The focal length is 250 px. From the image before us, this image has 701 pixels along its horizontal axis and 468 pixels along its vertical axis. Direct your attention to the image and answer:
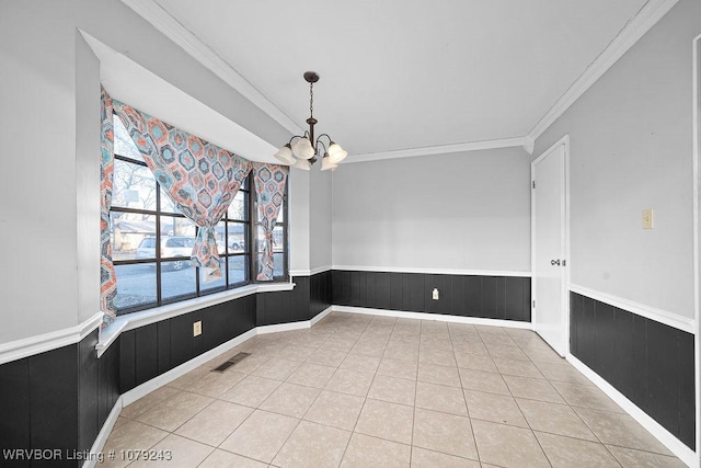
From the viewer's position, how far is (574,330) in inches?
98.0

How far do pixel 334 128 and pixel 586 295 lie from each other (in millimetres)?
3157

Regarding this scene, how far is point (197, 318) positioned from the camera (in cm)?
248

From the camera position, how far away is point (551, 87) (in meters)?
2.38

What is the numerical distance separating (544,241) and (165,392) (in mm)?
4167

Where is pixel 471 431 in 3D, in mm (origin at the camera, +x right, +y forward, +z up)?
(791, 1648, -1289)

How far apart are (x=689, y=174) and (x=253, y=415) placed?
3.02 metres

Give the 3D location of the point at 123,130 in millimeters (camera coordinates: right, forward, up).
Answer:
(-1853, 2057, 840)

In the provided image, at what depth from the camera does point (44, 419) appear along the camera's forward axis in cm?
116

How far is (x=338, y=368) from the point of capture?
2.42 meters

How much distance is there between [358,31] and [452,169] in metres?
2.58

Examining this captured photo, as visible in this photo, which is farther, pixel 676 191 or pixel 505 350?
pixel 505 350

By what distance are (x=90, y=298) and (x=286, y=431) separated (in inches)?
54.9

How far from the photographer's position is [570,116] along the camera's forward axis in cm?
251

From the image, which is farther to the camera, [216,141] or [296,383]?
[216,141]

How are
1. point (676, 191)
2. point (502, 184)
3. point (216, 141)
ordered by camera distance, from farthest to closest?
point (502, 184) → point (216, 141) → point (676, 191)

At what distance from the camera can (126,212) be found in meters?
2.03

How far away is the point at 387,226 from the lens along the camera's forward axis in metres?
4.12

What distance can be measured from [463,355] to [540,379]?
0.66 m

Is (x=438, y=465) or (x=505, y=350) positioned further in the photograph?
(x=505, y=350)

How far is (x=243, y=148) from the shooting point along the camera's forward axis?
283 cm

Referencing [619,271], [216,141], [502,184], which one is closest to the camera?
[619,271]

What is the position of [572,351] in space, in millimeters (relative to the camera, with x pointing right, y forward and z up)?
(2209, 2512, -1167)
